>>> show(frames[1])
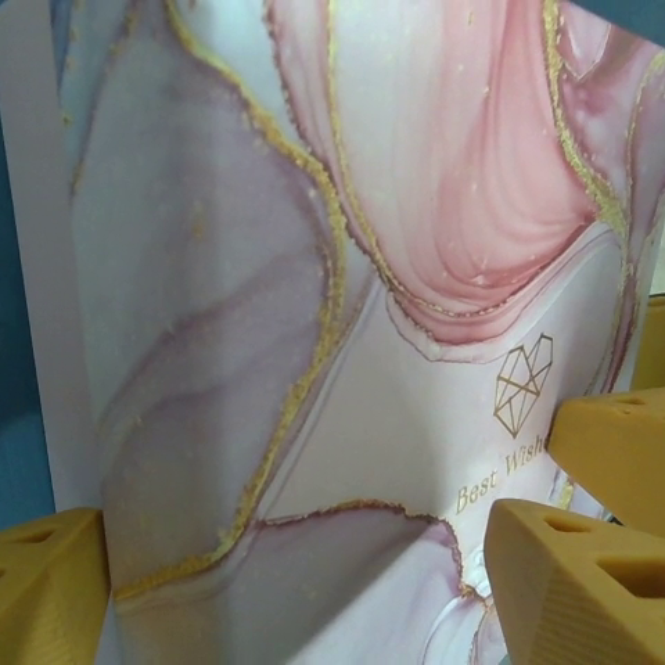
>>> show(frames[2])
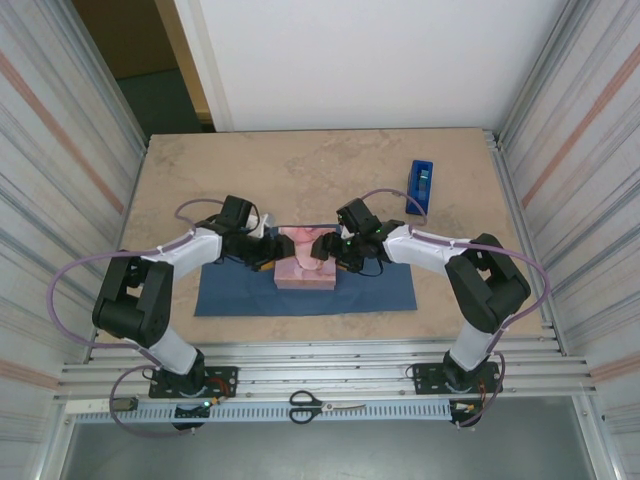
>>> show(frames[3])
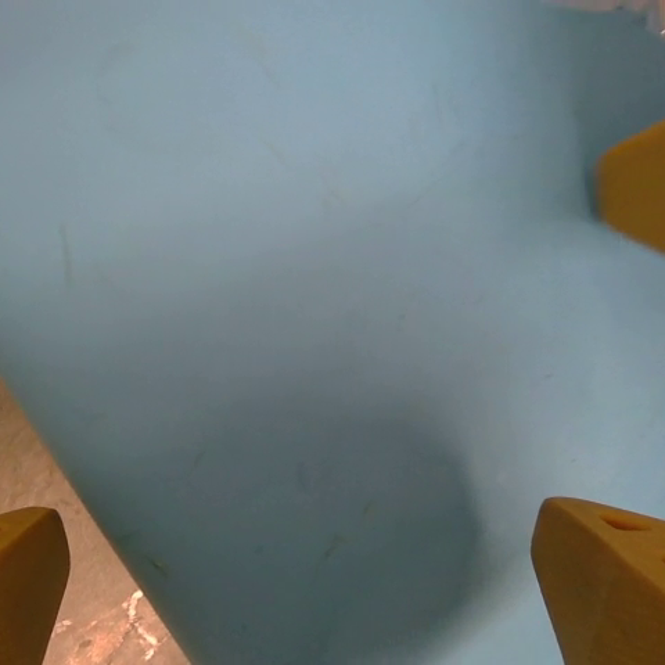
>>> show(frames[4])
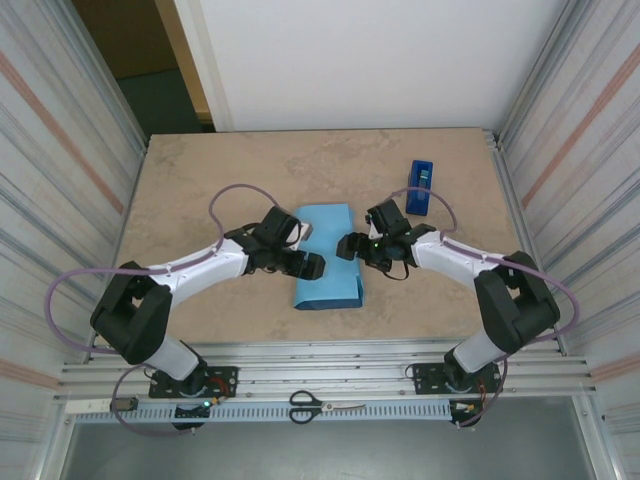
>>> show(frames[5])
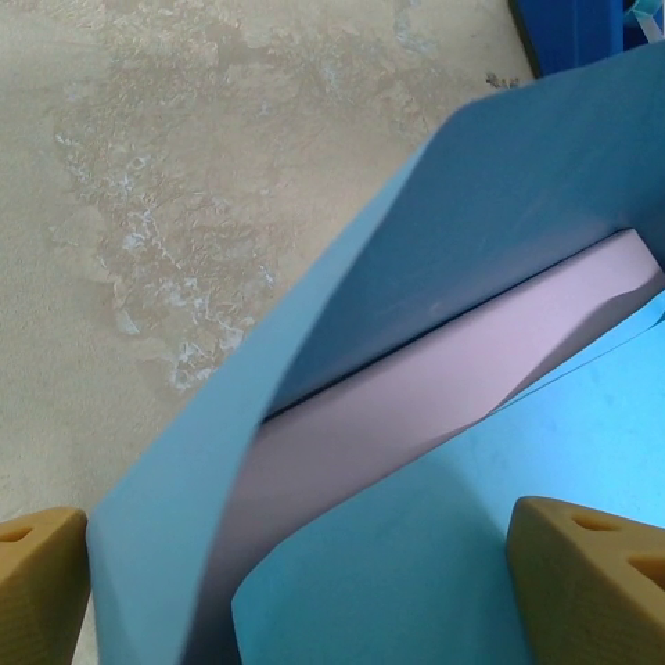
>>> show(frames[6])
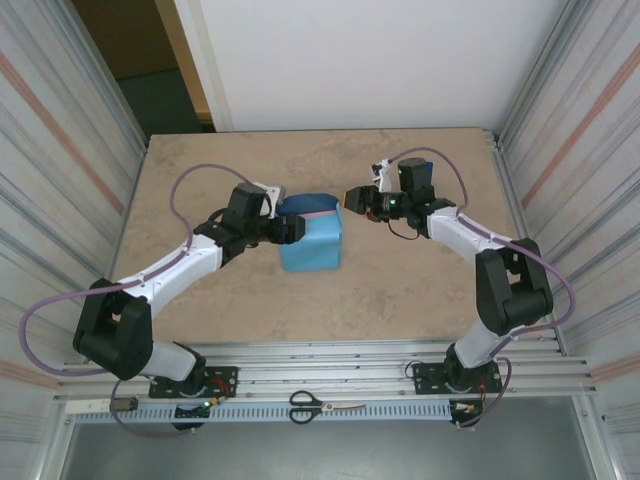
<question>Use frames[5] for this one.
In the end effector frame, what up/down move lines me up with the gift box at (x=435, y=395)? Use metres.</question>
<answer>0.013 up</answer>
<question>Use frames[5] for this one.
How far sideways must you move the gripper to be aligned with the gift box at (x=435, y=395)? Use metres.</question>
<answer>0.028 to the right</answer>
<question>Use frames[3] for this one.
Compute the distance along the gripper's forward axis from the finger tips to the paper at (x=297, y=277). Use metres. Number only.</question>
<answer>0.013</answer>
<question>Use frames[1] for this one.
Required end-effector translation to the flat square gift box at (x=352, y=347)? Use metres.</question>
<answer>0.007 to the right, 0.040 up and 0.009 back</answer>
